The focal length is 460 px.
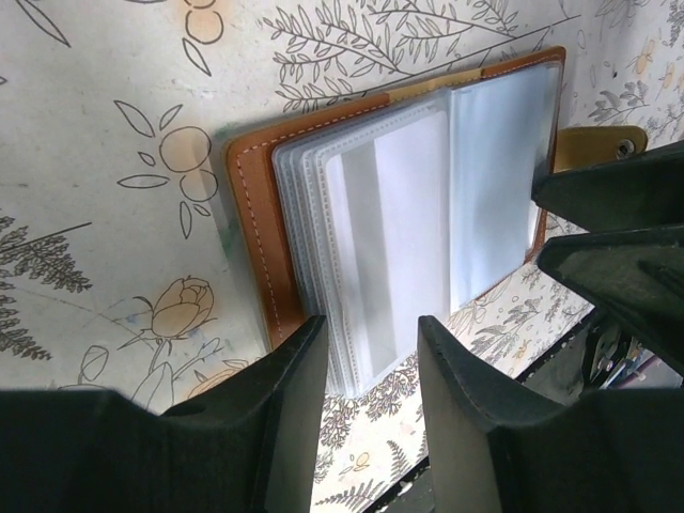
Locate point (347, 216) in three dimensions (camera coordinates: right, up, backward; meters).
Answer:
(0.002, 0.012, -0.136)

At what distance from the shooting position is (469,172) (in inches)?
6.78

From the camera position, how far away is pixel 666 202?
19.2 centimetres

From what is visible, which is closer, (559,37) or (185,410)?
(185,410)

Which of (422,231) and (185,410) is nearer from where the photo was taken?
(185,410)

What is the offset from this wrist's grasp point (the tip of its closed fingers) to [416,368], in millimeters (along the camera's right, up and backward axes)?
(25, -32, -66)

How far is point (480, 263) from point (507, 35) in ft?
0.302

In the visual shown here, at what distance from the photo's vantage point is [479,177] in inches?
7.00

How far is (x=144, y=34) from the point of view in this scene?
0.104 meters

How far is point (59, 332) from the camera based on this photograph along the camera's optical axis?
4.55 inches

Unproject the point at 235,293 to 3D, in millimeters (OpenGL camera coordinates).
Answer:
(-32, -11, -141)

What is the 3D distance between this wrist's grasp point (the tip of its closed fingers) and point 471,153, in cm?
7.3

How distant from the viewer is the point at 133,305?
0.407 ft

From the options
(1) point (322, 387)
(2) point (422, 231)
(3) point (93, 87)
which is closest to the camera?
(3) point (93, 87)

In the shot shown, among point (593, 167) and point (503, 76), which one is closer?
point (503, 76)

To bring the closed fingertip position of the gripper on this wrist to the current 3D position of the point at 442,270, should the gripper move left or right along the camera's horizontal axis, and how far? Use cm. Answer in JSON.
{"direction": "right", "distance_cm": 2.9}

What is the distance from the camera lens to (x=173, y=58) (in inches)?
4.30

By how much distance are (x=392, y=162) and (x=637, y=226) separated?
13.6 centimetres

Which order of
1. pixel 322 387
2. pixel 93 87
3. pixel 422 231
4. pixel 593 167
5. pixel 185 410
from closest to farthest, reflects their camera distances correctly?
1. pixel 185 410
2. pixel 93 87
3. pixel 322 387
4. pixel 422 231
5. pixel 593 167

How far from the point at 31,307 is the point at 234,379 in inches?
2.14

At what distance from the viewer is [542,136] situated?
0.646ft

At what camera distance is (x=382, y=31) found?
0.458 ft

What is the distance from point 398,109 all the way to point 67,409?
0.418 ft

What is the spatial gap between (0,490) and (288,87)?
0.378ft

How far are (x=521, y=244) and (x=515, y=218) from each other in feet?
0.056

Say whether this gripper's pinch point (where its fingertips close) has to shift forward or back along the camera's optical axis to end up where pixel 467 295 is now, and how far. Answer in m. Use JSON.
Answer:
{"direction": "forward", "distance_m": 0.049}

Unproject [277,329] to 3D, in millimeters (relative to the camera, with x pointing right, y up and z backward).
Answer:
(-20, -24, -150)
